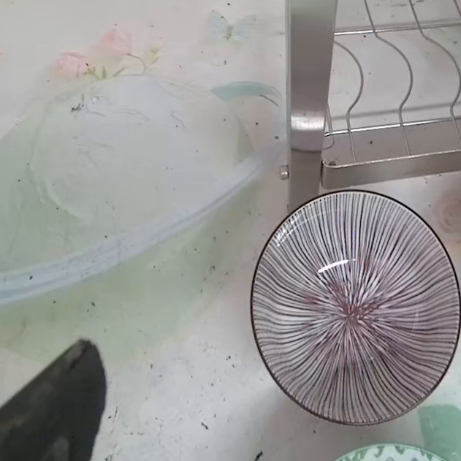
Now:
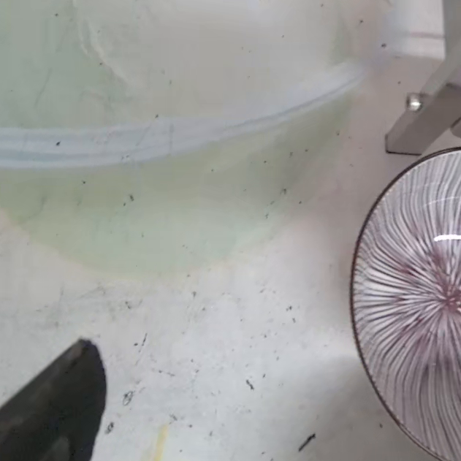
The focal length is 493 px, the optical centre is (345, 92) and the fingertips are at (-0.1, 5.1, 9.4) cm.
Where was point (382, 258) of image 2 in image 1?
[287, 295]
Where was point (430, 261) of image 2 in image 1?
[330, 289]
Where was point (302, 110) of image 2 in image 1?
[219, 202]
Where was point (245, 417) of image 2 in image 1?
[204, 452]
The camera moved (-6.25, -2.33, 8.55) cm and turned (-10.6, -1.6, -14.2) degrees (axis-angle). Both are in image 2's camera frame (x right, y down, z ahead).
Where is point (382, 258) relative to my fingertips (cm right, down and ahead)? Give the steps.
Match in image 1: (287, 295)
Lens distortion: small
Without the rotation = (287, 295) rotated by (10.6, 1.6, 14.2) degrees = (269, 178)
Disparity in x = 269 − 382 = -113 px
Pixels from centre = 269 − 345 = -76 px
Depth = (focal length × move right − pixels from centre × move ahead) / disparity = (493 × (-6.25) − (-76) × 8.55) / (-113) = (-3081.25 − (-649.8)) / (-113) = -2431.45 / (-113) = 21.5 cm
Right of the camera ≈ 1.6 cm
Down from the camera ≈ 6.8 cm
From the fingertips = (right, down, depth) − fingertips = (1.6, 6.8, 21.5) − (-0.1, 5.1, 9.4) = (1.7, 1.7, 12.1) cm
Between the fingers? no
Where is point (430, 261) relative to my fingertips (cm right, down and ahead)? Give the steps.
Match in image 1: (330, 289)
Lens distortion: small
Without the rotation = (330, 289) rotated by (10.6, 1.6, 14.2) degrees = (310, 183)
Disparity in x = 310 − 430 = -120 px
Pixels from centre = 310 − 345 = -35 px
Depth = (focal length × move right − pixels from centre × move ahead) / disparity = (493 × (-6.25) − (-35) × 8.55) / (-120) = (-3081.25 − (-299.25)) / (-120) = -2782 / (-120) = 23.2 cm
Right of the camera ≈ 4.0 cm
Down from the camera ≈ 7.4 cm
From the fingertips = (right, down, depth) − fingertips = (4.0, 7.4, 23.2) − (-0.1, 5.1, 9.4) = (4.1, 2.3, 13.8) cm
Between the fingers? no
